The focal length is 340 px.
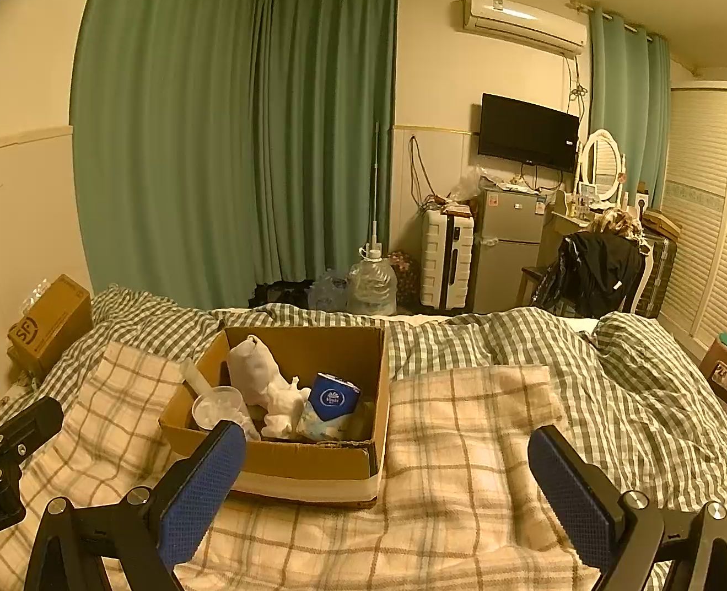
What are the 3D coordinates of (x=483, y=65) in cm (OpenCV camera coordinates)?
(76.5, -158.0, 181.4)

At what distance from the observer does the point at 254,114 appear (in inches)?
78.55

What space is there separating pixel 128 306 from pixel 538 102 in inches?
99.01

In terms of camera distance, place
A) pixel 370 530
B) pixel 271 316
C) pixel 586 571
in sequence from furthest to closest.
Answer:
pixel 271 316
pixel 370 530
pixel 586 571

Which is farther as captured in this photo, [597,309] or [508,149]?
[508,149]

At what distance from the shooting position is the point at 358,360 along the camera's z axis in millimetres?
431

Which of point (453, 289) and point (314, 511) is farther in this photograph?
point (453, 289)

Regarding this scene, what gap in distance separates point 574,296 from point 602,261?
20.7cm

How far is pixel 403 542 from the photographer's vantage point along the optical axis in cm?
25.2

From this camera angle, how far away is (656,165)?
1.803 metres

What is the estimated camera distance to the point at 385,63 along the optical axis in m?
1.890

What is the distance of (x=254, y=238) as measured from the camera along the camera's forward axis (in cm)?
228.5

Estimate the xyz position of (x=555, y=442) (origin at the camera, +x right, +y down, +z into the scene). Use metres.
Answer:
(0.058, 0.044, 0.085)

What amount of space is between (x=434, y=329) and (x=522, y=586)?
0.437 meters

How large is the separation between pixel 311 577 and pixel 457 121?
2366 millimetres

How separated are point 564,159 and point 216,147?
86.60 inches

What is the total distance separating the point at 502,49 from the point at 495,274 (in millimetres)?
1614

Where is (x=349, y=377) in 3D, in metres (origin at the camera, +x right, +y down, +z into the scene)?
(-0.019, 0.108, 0.444)

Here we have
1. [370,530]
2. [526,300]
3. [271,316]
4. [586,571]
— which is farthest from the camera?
[526,300]

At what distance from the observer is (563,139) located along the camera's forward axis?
1.888 meters

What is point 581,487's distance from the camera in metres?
0.065

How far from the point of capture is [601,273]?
1132mm

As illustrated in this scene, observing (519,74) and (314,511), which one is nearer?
(314,511)
